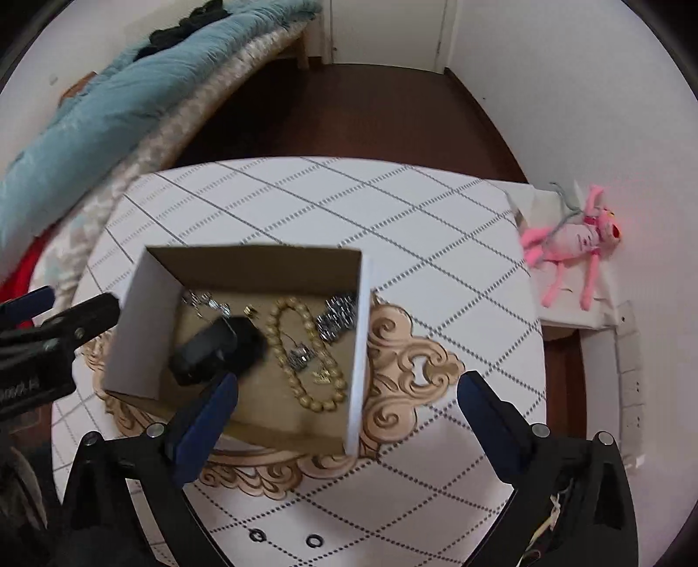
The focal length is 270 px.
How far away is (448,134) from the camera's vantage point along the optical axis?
106.2cm

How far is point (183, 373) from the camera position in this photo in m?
0.14

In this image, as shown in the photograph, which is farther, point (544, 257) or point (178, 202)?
point (544, 257)

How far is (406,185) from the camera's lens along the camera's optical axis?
284mm

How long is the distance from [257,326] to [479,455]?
0.21 metres

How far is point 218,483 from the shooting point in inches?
6.30

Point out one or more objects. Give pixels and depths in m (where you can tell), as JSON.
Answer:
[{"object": "pink plush toy", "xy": [571, 244], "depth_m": 0.489}, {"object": "patterned table", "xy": [393, 226], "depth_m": 0.258}, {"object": "open cardboard box", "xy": [144, 323], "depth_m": 0.172}, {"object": "beaded gold-coloured necklace", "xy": [301, 349]}, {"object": "silver watch band", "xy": [337, 316]}]

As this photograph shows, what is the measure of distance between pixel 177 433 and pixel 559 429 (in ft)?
2.94

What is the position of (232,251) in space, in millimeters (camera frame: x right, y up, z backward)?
(-78, 31, -170)

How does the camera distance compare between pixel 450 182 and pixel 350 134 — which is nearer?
pixel 450 182

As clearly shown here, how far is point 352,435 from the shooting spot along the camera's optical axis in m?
0.12

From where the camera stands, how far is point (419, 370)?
0.665 feet

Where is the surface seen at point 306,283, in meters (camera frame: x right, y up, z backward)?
(-0.032, 0.009, -0.205)

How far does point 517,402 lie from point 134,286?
32.9cm

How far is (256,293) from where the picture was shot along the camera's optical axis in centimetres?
22.4

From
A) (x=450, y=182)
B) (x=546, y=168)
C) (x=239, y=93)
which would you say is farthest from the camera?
(x=239, y=93)

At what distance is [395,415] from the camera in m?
0.19

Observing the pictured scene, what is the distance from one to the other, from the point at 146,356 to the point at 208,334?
79 millimetres
